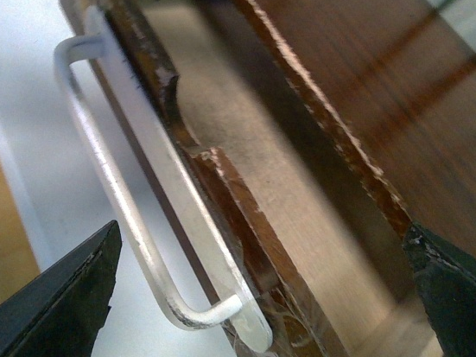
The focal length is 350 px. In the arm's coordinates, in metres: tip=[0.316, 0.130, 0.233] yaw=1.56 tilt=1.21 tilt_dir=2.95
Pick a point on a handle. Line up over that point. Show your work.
Handle: at (81, 47)
Spot straight below the gripper: (178, 288)
Gap right in the picture ≈ -0.071 m
Gap up in the picture ≈ 0.118 m
Picture right, in the arm's axes = (cos(yaw), sin(yaw)) = (cos(1.56), sin(1.56)) = (0.011, 1.000)
Picture up, in the arm's axes = (-sin(yaw), cos(yaw)) = (-1.000, 0.011)
Move = gap right * picture right + gap up * picture up = -0.071 * (0.011, 1.000) + 0.118 * (-1.000, 0.011) = (-0.119, -0.070) m
Goal = tip + move = (0.316, 0.130) + (-0.119, -0.070) = (0.197, 0.060) m
Distance to move = sqrt((-0.119)^2 + (-0.070)^2) = 0.138 m
Lined up already (within 0.02 m)? 0.138 >= 0.02, so no
